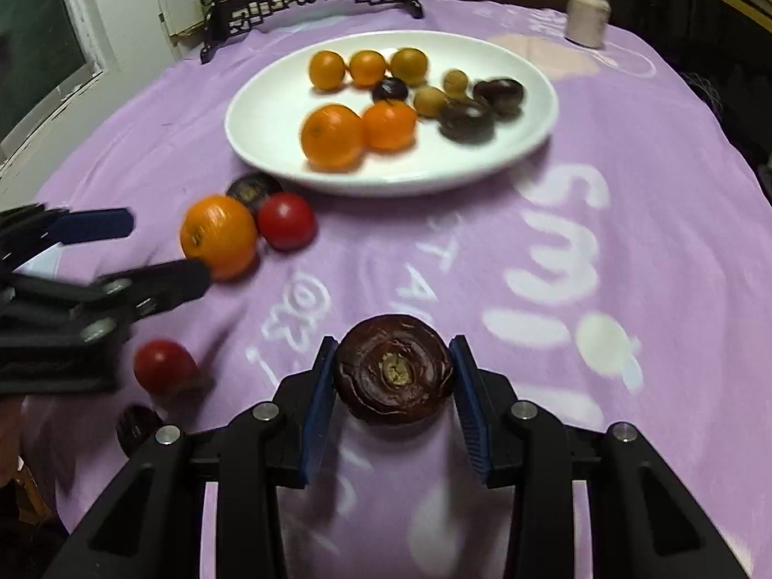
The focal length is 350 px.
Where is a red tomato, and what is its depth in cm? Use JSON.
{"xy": [288, 225], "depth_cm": 17.2}
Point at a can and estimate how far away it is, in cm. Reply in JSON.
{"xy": [587, 7], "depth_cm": 33.9}
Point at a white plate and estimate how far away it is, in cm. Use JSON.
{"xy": [266, 116], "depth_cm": 25.8}
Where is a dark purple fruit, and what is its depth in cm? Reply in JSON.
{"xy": [394, 374], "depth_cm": 10.6}
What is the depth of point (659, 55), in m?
0.388
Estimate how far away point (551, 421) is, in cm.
6.9
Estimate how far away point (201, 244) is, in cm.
15.3
